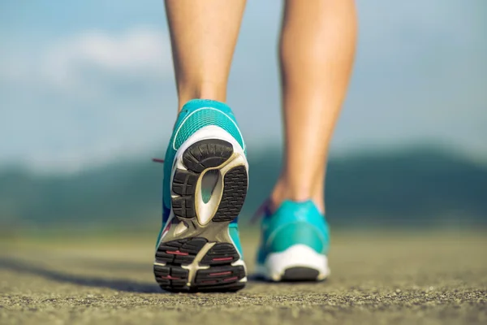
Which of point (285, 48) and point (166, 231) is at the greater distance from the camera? point (285, 48)
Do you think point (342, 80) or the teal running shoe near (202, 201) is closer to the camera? the teal running shoe near (202, 201)
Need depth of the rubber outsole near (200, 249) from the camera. 39.1 in
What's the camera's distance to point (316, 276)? 48.0 in
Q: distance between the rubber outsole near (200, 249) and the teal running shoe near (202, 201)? 2.3 in
